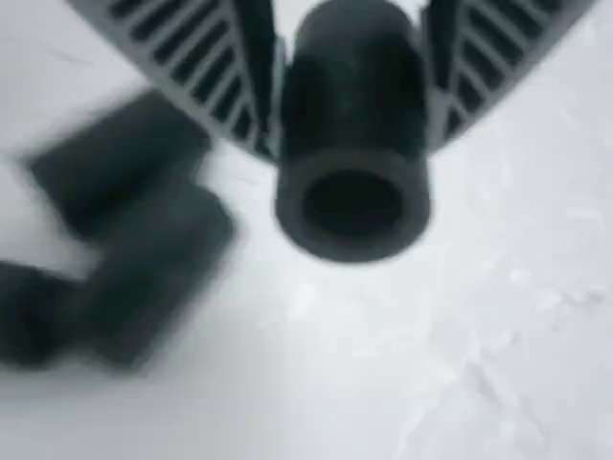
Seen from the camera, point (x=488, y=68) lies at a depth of 68 mm.
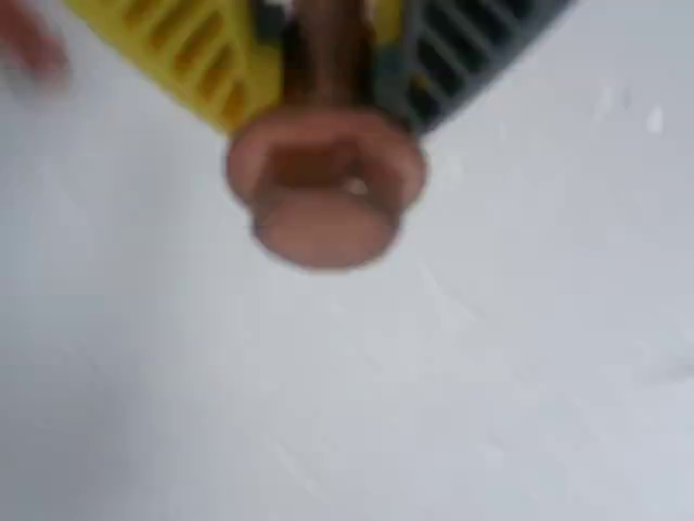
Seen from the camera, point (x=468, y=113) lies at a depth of 179 mm.
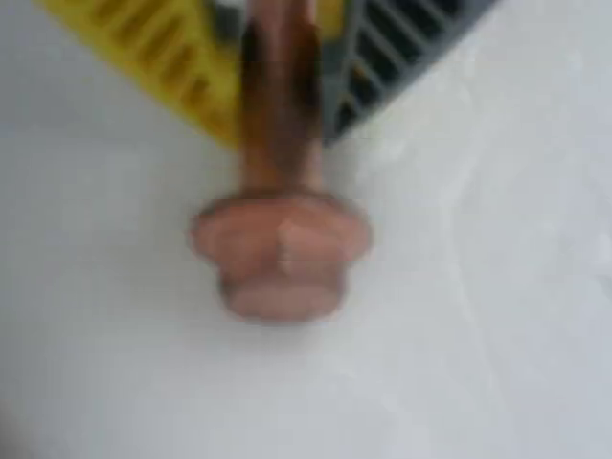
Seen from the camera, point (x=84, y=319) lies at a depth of 115 mm.
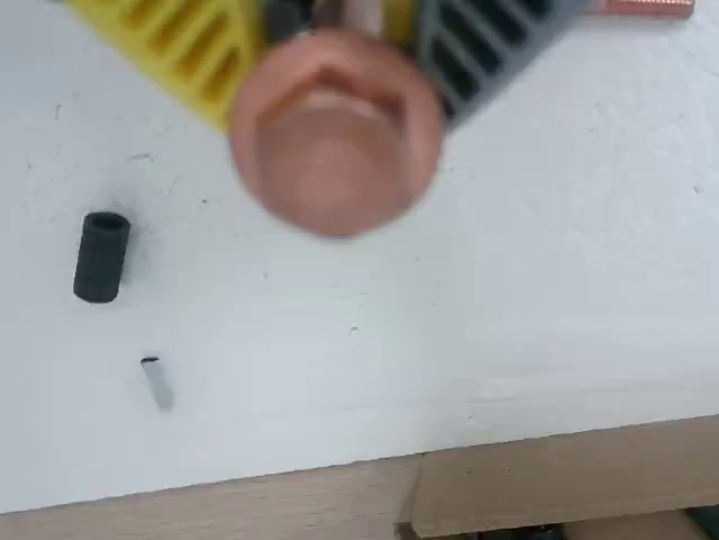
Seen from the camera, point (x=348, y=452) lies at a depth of 318 mm.
